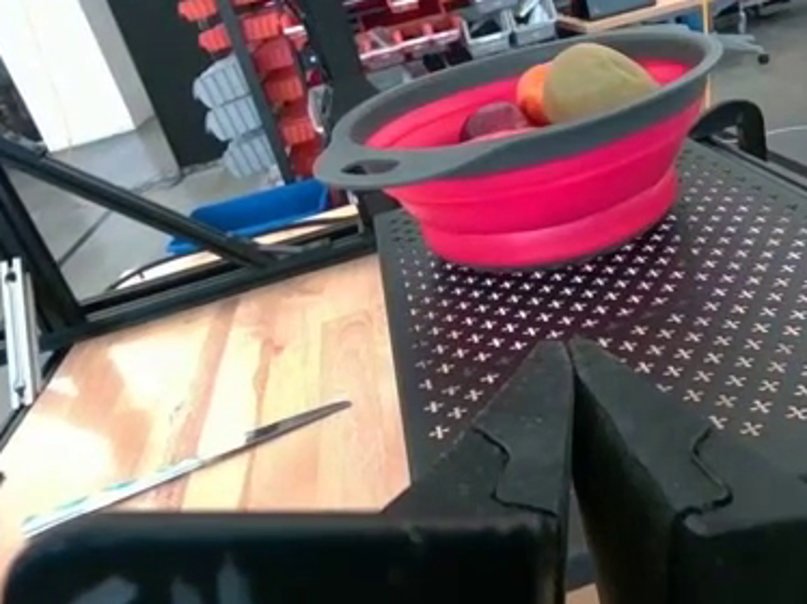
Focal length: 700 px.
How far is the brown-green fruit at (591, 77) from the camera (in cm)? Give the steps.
True size ≈ 4.4 cm
Opposite edges: (545, 96), (633, 62)
Size in the image = √((633 − 545)² + (96 − 62)²) = 94 px
Distance = focal length × true size ÷ size in the image = 700 × 4.4 ÷ 94 = 32.8 cm
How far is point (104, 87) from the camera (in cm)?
500.0
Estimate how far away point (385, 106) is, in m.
0.409
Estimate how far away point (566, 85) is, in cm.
32.6
